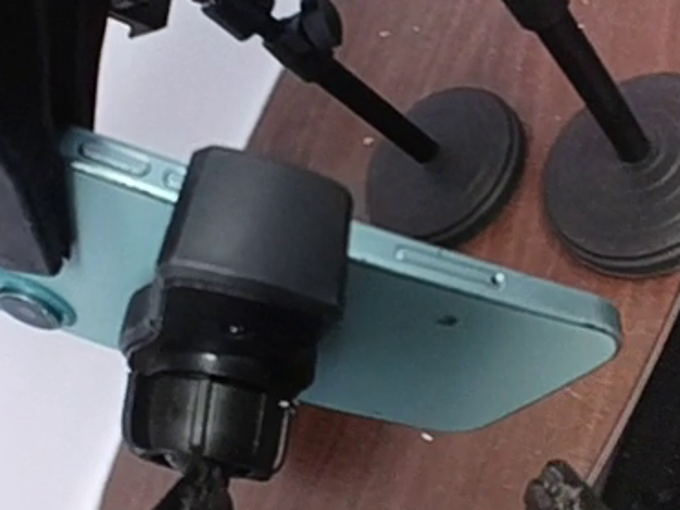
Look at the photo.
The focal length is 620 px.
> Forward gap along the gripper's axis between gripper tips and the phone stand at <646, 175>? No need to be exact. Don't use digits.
eighteen centimetres
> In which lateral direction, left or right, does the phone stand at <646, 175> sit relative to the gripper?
right
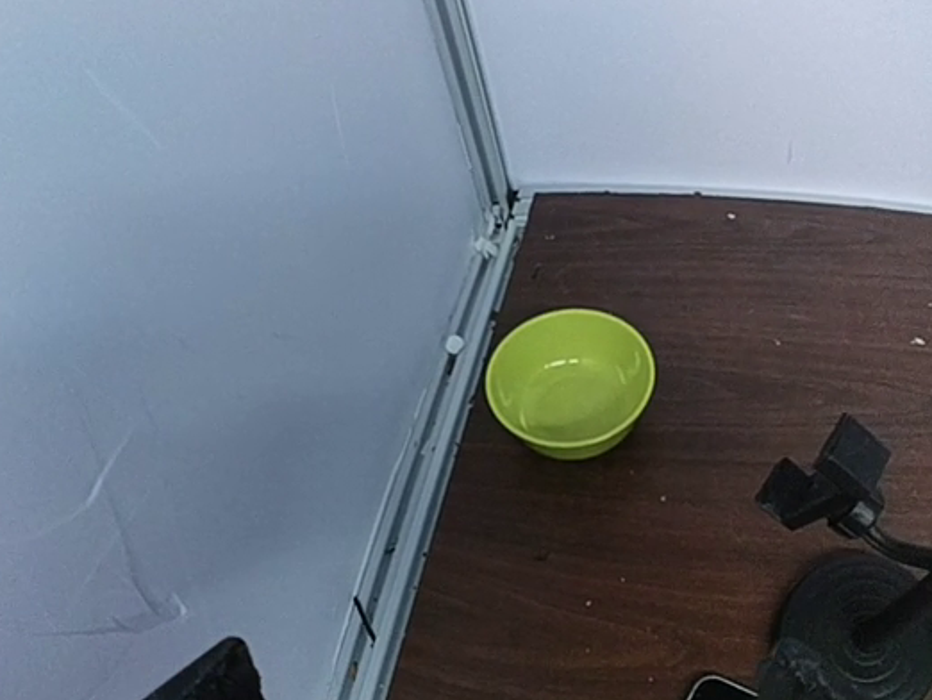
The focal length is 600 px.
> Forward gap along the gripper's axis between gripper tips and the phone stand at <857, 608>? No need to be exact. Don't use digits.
fifteen centimetres
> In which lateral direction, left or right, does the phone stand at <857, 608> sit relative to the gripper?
right
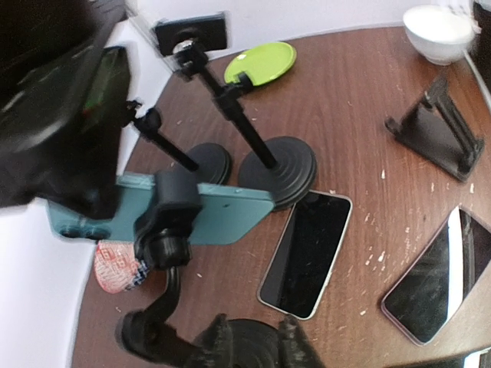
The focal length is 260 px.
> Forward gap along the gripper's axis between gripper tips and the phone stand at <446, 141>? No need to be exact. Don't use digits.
twenty centimetres
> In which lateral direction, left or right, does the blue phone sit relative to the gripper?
left
